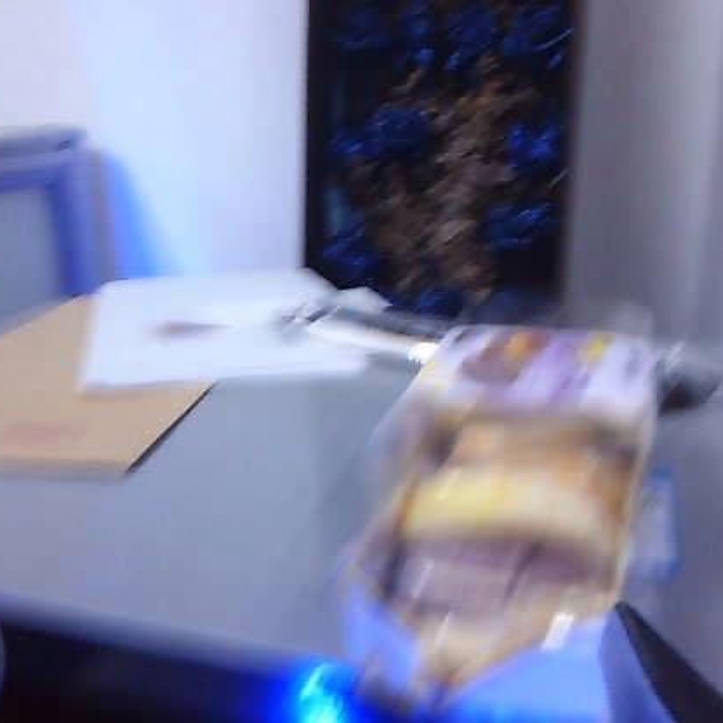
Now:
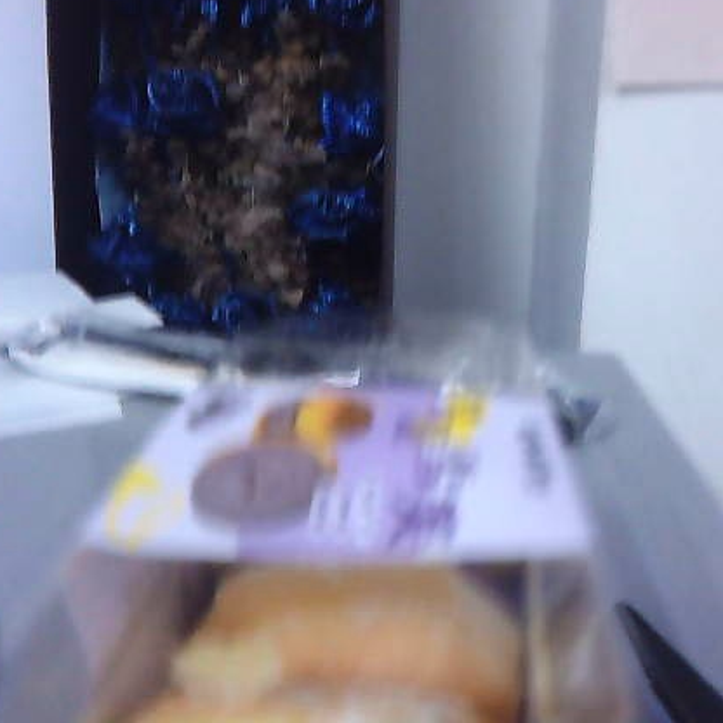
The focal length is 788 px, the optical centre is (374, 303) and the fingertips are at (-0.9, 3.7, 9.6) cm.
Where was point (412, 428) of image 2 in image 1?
[570, 347]
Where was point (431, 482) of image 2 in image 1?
[574, 375]
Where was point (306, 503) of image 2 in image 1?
[514, 377]
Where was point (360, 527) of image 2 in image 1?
[540, 389]
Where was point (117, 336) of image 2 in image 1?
[363, 313]
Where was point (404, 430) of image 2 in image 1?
[565, 348]
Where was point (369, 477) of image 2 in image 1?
[546, 368]
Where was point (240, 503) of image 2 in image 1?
[479, 380]
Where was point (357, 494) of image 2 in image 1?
[540, 375]
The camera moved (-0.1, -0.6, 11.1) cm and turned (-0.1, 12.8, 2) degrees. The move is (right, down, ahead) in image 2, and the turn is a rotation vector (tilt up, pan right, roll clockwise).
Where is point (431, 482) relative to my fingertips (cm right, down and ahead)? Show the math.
In image 1: (574, 375)
Lens distortion: small
Without the rotation = (574, 375) rotated by (0.1, -12.8, -2) degrees = (396, 368)
Disparity in y = 368 − 482 = -114 px
Pixels from centre = 368 − 303 = 65 px
Depth = (focal length × move down − pixels from centre × move ahead) ÷ disparity = (788 × (-0.6) − 65 × 11.1) ÷ (-114) = (-472.8 − 721.5) ÷ (-114) = -1194.3 ÷ (-114) = 10.5 cm
Right of the camera = (x − centre x) × depth ÷ focal length = (431 − 374) × 10.5 ÷ 788 = 0.8 cm
Down from the camera = (y − centre y) × depth ÷ focal length = (482 − 303) × 10.5 ÷ 788 = 2.4 cm
From the fingertips = (right, down, depth) − fingertips = (0.8, 2.4, 10.5) − (-0.9, 3.7, 9.6) = (1.7, -1.3, 0.9) cm
Would closing now pinch that exact spot? no
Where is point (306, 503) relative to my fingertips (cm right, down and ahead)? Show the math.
In image 1: (514, 377)
Lens distortion: small
Without the rotation = (514, 377) rotated by (0.1, -12.8, -2) degrees = (339, 373)
Disparity in y = 373 − 503 = -130 px
Pixels from centre = 373 − 303 = 70 px
Depth = (focal length × move down − pixels from centre × move ahead) ÷ disparity = (788 × (-0.6) − 70 × 11.1) ÷ (-130) = (-472.8 − 777) ÷ (-130) = -1249.8 ÷ (-130) = 9.6 cm
Right of the camera = (x − centre x) × depth ÷ focal length = (306 − 374) × 9.6 ÷ 788 = -0.8 cm
Down from the camera = (y − centre y) × depth ÷ focal length = (503 − 303) × 9.6 ÷ 788 = 2.4 cm
From the fingertips = (right, down, depth) − fingertips = (-0.8, 2.4, 9.6) − (-0.9, 3.7, 9.6) = (0.1, -1.3, 0.0) cm
Would closing now pinch that exact spot? maybe
